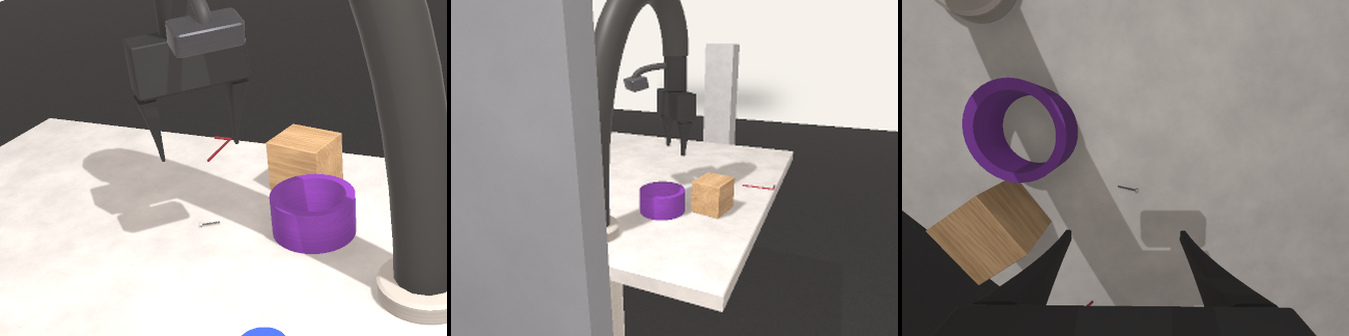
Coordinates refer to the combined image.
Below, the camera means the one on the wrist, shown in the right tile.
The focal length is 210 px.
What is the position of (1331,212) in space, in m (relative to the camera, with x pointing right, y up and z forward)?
(0.257, -0.056, 0.262)

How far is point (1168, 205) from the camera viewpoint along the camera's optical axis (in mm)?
261

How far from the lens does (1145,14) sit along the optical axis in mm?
212

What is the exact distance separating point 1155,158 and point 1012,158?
0.16m

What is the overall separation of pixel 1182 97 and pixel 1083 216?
0.18 m

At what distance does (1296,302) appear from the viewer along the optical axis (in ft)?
0.96

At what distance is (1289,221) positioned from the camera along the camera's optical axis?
0.870ft

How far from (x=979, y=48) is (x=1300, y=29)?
333 millimetres

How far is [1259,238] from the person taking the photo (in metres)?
0.27

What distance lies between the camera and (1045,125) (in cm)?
23.8

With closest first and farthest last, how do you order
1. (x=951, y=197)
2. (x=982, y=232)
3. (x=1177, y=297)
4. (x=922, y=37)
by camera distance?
(x=982, y=232) → (x=922, y=37) → (x=951, y=197) → (x=1177, y=297)

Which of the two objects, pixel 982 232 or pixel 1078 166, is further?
pixel 1078 166

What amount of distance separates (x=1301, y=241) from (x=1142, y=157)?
0.24 m

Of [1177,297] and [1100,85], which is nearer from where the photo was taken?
[1100,85]

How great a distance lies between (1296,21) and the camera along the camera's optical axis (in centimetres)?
21.3

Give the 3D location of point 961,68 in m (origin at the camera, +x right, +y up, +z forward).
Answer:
(-0.176, 0.106, 0.224)

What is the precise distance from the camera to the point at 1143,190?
0.840 ft

